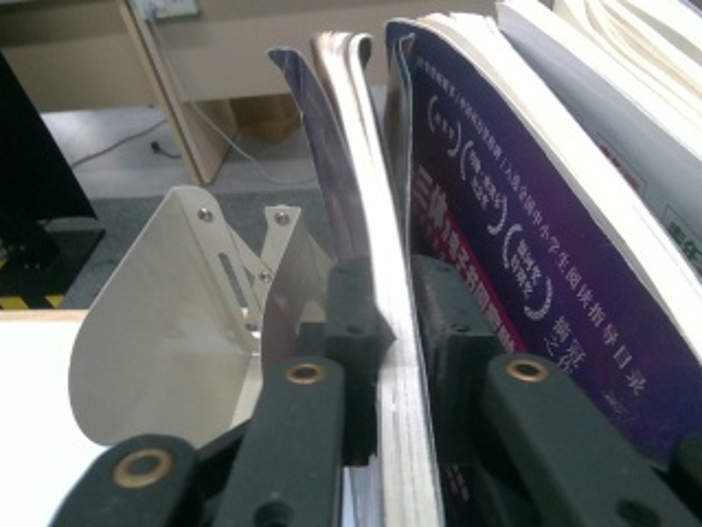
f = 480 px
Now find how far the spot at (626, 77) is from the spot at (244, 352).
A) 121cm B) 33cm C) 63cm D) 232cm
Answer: B)
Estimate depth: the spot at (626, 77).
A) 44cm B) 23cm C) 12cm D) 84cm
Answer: C)
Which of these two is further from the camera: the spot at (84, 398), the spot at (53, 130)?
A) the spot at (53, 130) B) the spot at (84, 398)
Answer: A)
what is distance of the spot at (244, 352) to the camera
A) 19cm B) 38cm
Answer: B)
